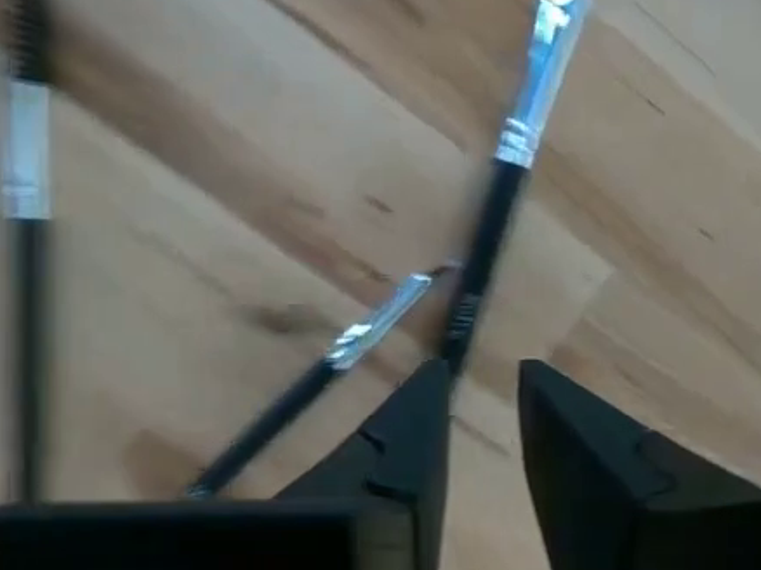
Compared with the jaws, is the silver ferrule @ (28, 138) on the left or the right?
left

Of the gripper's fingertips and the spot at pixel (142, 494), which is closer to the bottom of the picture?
the spot at pixel (142, 494)

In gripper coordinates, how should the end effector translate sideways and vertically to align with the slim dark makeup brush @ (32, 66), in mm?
102 millimetres to the left, 58 millimetres up

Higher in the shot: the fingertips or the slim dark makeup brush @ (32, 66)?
the slim dark makeup brush @ (32, 66)

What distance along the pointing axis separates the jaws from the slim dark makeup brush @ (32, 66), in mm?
about 38 millimetres

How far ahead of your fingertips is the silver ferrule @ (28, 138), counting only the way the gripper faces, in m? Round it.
about 0.04 metres

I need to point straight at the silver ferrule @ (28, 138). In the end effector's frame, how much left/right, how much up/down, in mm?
104 millimetres to the left, 42 millimetres up

